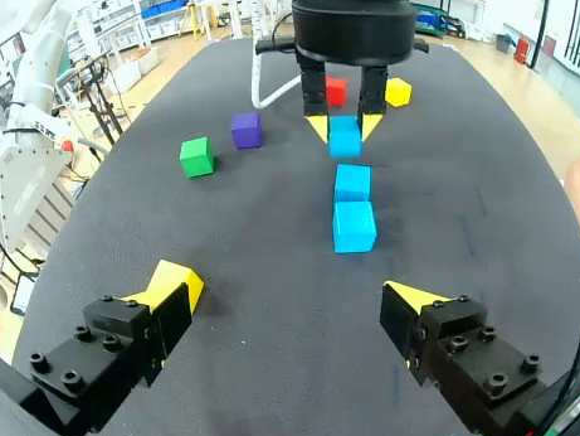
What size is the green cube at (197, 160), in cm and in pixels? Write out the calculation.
Physical size ≈ 3.9 cm
Edges: (193, 140), (200, 175)
Size in pixels = √((200 − 193)² + (175 − 140)²) = 36 px
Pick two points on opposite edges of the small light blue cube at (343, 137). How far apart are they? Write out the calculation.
Physical size ≈ 3.0 cm
Edges: (329, 137), (360, 137)
Size in pixels = 360 − 329 = 31 px
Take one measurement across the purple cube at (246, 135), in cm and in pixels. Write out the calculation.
Physical size ≈ 4.0 cm
Edges: (244, 114), (248, 148)
Size in pixels = √((248 − 244)² + (148 − 114)²) = 34 px
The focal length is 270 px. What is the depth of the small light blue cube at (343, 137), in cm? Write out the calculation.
Depth = focal length × physical size / size in pixels = 270 × 3.0 / 31 = 26.1 cm
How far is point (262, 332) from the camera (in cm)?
17.3
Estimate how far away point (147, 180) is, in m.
0.28
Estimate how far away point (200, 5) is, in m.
1.86
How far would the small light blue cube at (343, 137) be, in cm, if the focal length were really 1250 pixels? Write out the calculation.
Depth = focal length × physical size / size in pixels = 1250 × 3.0 / 31 = 121.0 cm
